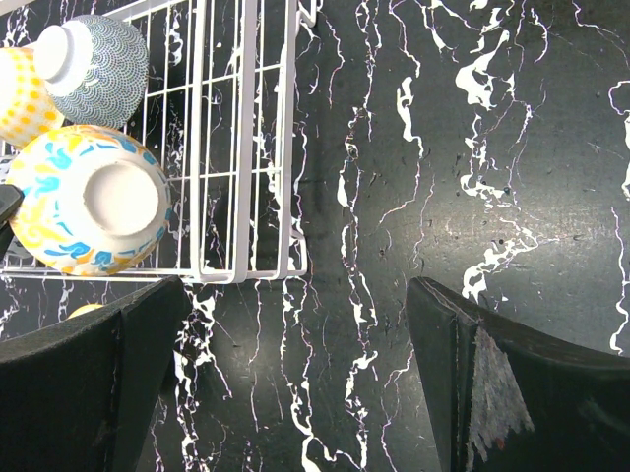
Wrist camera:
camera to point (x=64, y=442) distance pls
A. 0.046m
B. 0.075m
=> B.
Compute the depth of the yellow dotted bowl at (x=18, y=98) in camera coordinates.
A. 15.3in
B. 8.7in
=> A.
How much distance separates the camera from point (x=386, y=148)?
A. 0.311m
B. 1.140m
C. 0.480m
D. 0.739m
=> A.
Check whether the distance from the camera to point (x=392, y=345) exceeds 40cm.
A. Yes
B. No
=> B.
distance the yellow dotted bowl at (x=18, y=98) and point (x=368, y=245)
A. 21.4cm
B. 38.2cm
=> B.
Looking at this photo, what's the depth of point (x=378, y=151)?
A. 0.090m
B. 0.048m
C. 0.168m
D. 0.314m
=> D.
